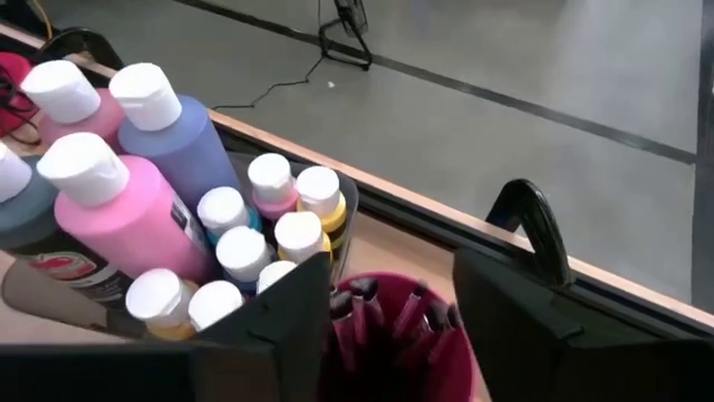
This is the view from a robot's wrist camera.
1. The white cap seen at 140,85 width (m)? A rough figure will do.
0.03 m
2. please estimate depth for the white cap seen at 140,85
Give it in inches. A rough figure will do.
7 in from the camera.
